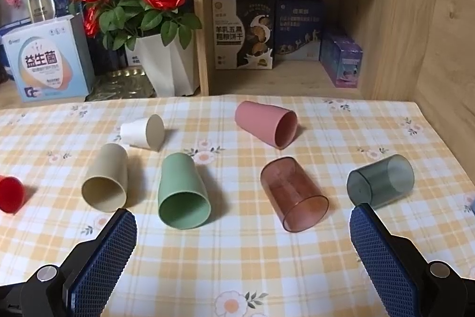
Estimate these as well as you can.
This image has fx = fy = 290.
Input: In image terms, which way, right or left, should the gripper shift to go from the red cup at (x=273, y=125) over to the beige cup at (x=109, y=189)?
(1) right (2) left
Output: 2
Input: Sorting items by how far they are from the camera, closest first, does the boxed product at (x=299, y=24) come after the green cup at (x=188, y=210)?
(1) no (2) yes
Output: 2
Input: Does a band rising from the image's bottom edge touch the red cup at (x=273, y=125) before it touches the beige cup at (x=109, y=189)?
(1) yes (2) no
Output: 2
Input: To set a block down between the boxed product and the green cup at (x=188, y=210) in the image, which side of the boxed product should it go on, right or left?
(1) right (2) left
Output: 2
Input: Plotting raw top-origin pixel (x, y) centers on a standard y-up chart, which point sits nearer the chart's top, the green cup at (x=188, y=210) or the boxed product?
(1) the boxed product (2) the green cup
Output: 2
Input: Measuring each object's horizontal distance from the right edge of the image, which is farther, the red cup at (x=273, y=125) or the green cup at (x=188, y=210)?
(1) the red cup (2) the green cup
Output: 2
